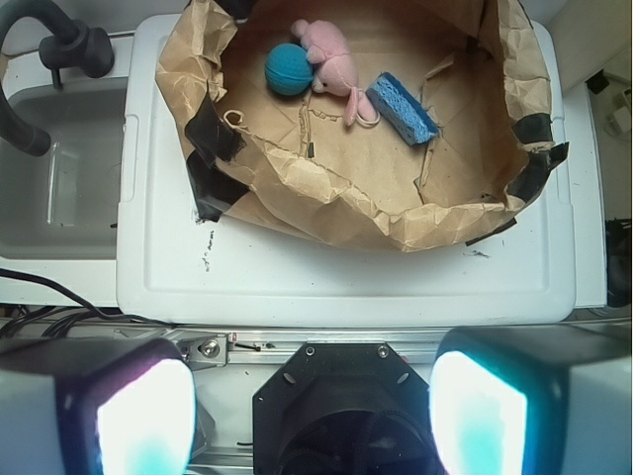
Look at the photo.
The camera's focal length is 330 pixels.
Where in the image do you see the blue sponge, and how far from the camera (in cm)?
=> (404,108), 28.7 cm
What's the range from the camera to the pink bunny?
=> Depth: 28.5 cm.
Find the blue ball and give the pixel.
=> (288,70)
